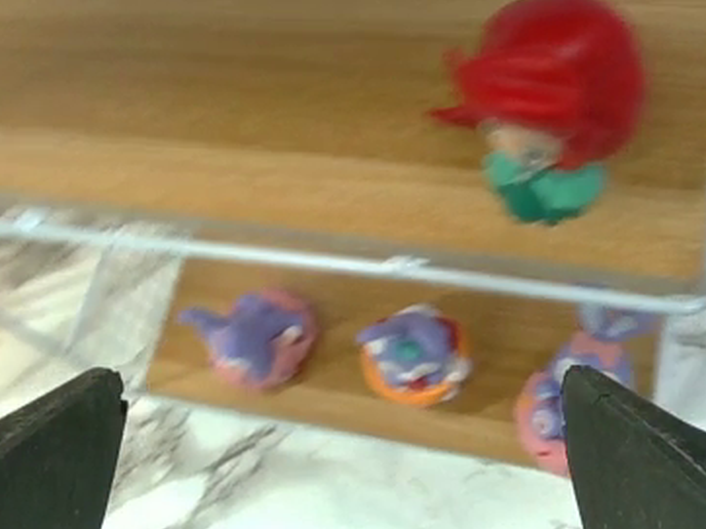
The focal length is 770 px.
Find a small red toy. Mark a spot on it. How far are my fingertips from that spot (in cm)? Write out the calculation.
Where the fingertips would meet: pixel (338, 385), depth ≈ 14.9 cm
Small red toy: pixel (552, 82), depth ≈ 13.5 cm
Forward = object depth - fingertip depth = 13.5 - 14.9 = -1.4 cm
Right of the fingertips ≈ 3.8 cm
Down from the fingertips ≈ -5.5 cm
Total distance = sqrt(forward^2 + right^2 + down^2) = sqrt((-1.4)^2 + 3.8^2 + (-5.5)^2) = 6.8 cm
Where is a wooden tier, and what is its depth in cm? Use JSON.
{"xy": [166, 14], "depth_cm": 24.1}
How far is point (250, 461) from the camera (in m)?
0.443
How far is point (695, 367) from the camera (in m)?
0.401
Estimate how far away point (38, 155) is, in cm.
23.1
